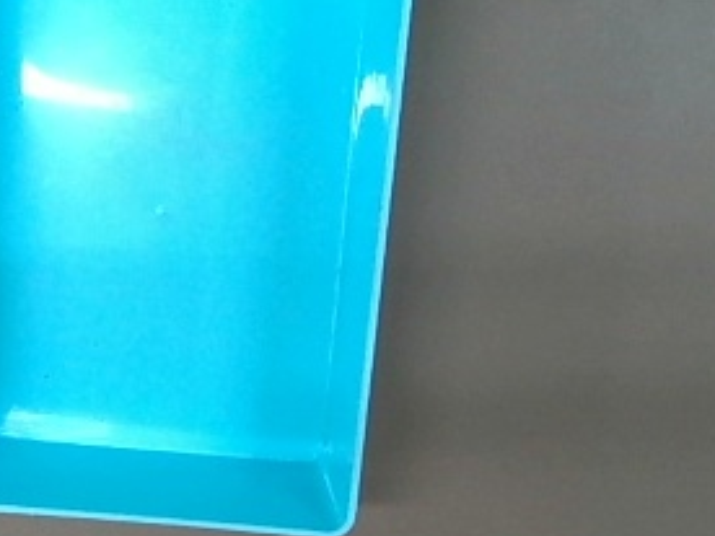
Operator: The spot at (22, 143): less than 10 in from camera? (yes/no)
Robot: no
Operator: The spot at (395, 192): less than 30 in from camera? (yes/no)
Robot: yes
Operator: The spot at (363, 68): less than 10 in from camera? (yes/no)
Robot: no
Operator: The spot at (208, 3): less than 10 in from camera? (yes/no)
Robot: no
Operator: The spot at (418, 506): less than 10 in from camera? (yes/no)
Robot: no
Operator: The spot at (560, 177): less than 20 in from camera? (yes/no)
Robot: no
